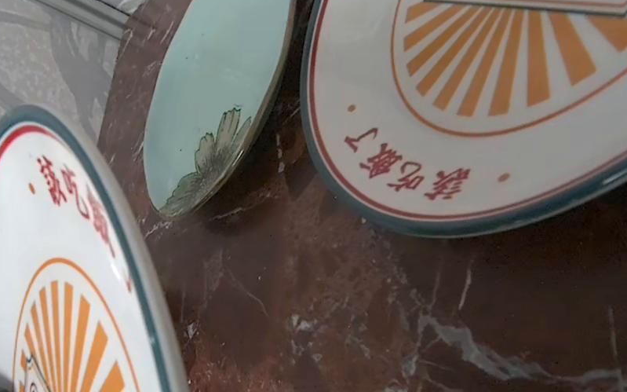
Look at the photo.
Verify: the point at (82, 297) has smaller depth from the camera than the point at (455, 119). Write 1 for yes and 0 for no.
1
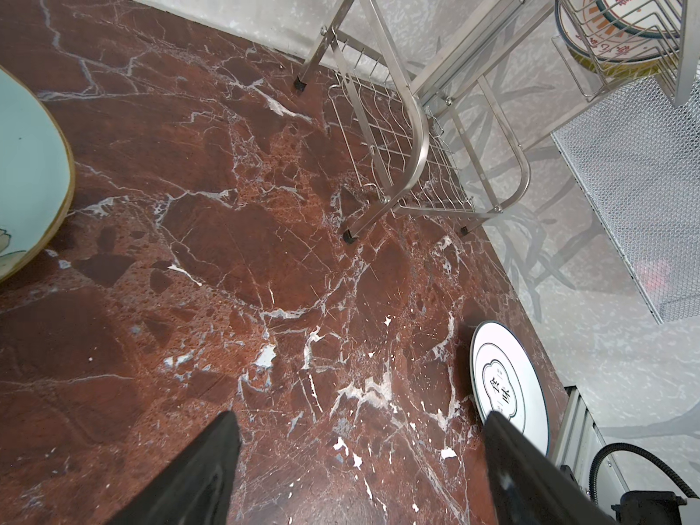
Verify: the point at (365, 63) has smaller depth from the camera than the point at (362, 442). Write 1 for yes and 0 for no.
0
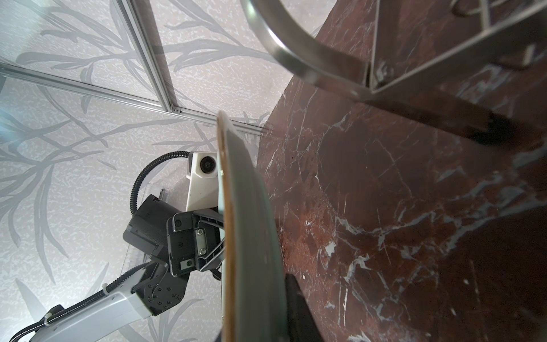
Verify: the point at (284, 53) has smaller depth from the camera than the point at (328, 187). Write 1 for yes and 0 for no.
1
